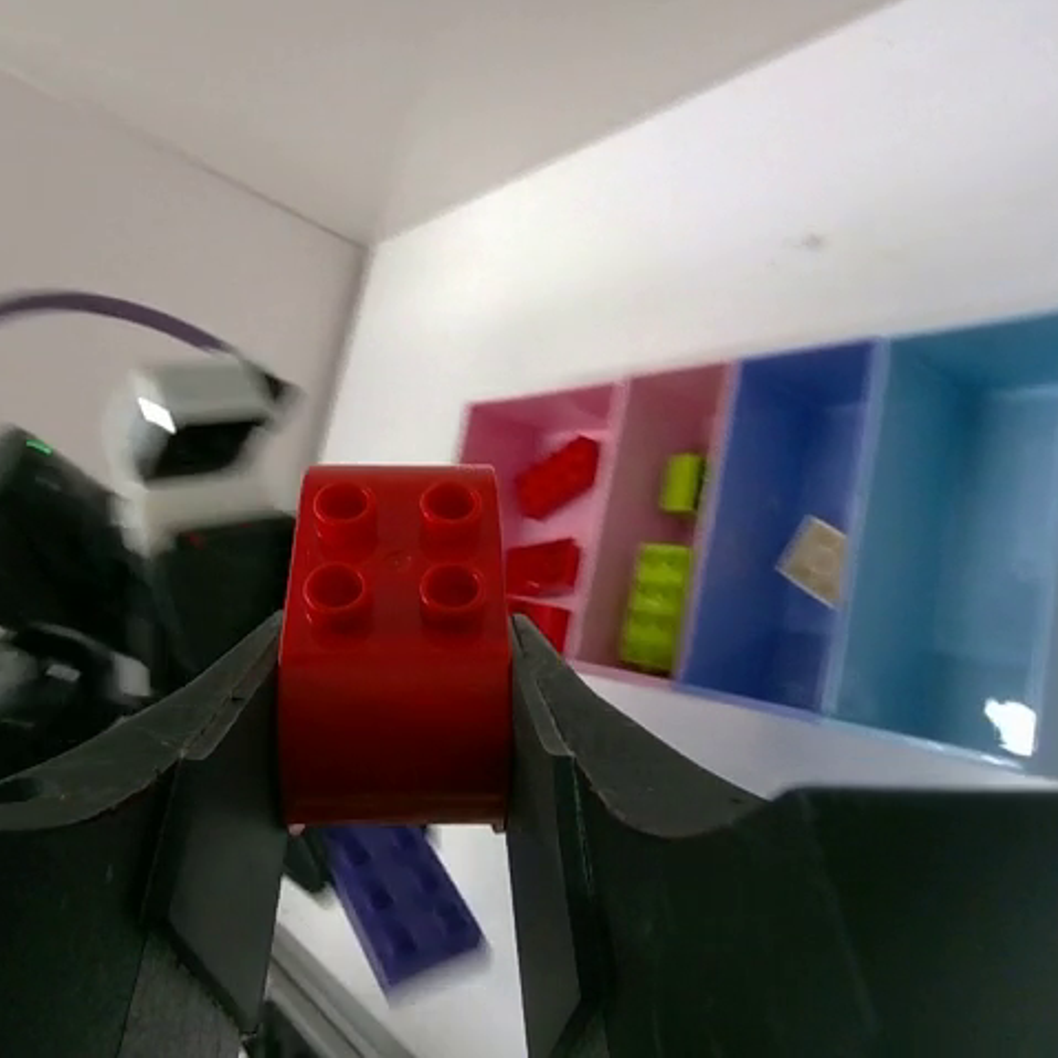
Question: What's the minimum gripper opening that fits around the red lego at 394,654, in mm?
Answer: 31 mm

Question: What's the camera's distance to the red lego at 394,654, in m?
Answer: 0.117 m

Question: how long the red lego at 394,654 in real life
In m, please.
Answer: 0.053 m

